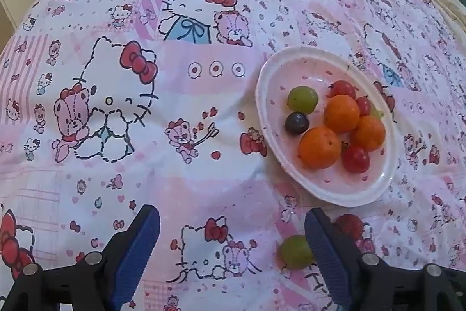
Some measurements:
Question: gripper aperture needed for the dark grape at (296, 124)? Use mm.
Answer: 26mm.

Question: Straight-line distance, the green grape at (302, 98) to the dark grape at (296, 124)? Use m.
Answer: 0.030m.

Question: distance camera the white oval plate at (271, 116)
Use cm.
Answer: 24.2cm.

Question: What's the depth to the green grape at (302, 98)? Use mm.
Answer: 246mm.

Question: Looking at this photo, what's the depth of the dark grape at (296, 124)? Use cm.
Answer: 24.0cm.

